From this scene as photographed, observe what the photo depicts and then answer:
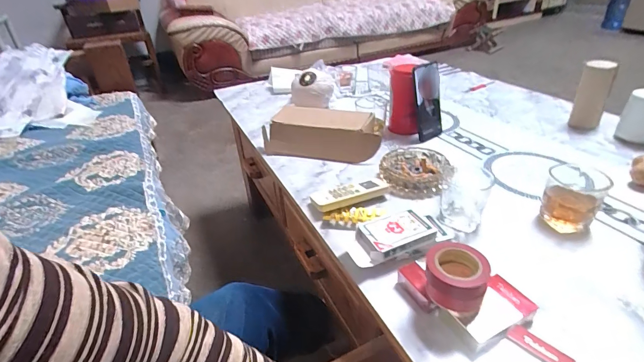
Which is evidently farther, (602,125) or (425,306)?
(602,125)

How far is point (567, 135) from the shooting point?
79.9 cm

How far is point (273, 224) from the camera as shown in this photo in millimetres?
1234

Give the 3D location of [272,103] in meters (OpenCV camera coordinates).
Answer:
(-0.141, -0.219, 0.988)

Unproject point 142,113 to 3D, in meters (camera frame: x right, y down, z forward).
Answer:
(-0.714, -0.267, 1.386)

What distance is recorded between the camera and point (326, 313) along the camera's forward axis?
797 millimetres

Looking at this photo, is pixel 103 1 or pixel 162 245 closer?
pixel 162 245

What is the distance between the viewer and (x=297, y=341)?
2.183 feet

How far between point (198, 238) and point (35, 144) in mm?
584

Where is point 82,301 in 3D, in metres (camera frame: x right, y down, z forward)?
(-0.156, 0.078, 0.227)

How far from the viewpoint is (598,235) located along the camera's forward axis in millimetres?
505

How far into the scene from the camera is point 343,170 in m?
0.69

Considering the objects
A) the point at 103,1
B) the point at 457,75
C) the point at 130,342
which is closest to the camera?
the point at 130,342

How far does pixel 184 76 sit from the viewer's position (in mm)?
2154

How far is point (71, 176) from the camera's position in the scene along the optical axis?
903mm

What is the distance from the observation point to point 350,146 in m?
0.72

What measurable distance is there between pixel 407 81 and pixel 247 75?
5.149 feet

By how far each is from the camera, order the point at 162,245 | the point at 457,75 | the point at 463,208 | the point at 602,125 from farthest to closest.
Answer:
the point at 457,75
the point at 602,125
the point at 162,245
the point at 463,208

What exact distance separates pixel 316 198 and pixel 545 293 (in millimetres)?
347

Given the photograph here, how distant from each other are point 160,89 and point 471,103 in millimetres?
2061

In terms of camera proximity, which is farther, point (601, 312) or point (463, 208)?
point (463, 208)

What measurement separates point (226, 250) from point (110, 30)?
162.8 centimetres

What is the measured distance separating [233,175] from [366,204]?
1131mm
